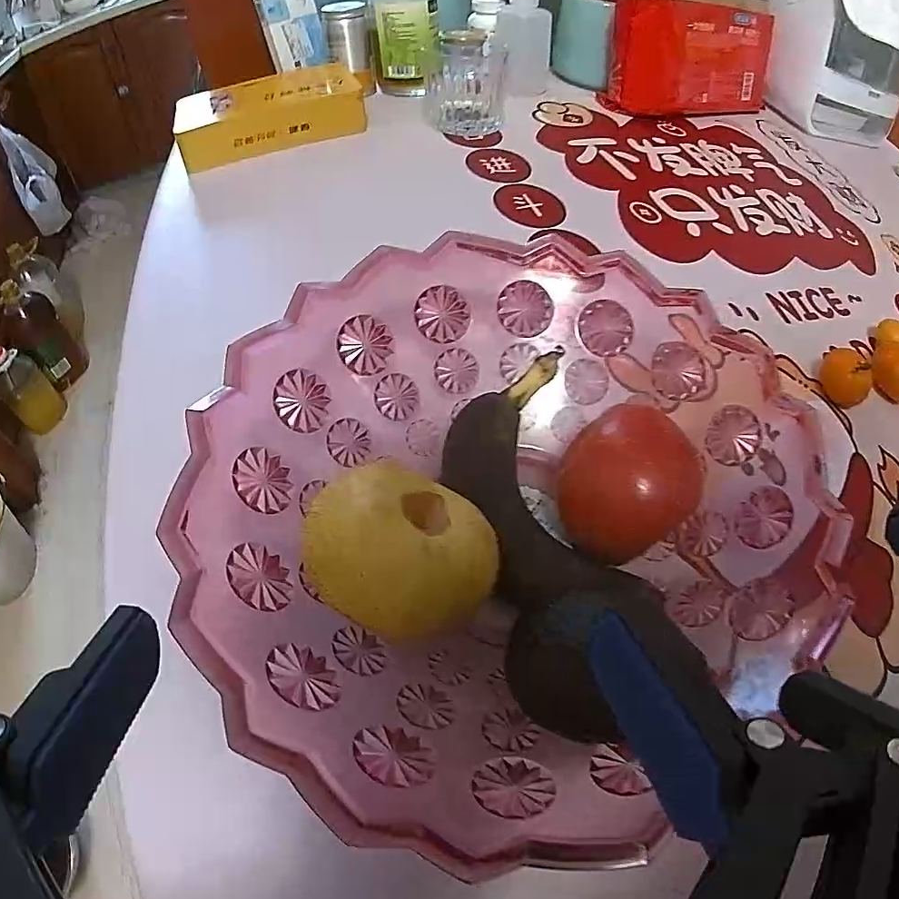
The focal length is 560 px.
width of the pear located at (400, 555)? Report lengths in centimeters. 6.9 centimeters
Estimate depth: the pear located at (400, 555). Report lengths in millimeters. 180 millimeters
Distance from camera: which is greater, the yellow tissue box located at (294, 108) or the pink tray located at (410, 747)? the yellow tissue box
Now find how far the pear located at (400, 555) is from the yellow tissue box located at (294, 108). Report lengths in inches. 17.7 inches
